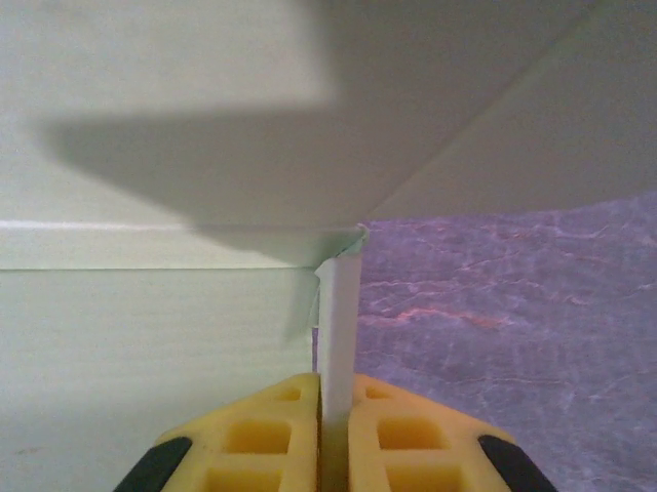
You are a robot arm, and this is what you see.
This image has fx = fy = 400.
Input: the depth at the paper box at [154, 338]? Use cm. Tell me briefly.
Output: The z-distance from the camera to the paper box at [154, 338] is 12.1 centimetres.
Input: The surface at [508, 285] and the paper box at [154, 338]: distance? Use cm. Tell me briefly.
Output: Straight-line distance, the surface at [508, 285] to the paper box at [154, 338]: 27.4 centimetres.
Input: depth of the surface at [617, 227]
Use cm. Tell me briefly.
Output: The camera is separated from the surface at [617, 227] by 31.2 centimetres.
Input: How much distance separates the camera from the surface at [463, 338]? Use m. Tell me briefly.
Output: The surface at [463, 338] appears at a camera distance of 0.300 metres.
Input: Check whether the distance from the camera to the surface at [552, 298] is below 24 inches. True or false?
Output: true
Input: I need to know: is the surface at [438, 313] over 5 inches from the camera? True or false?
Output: true
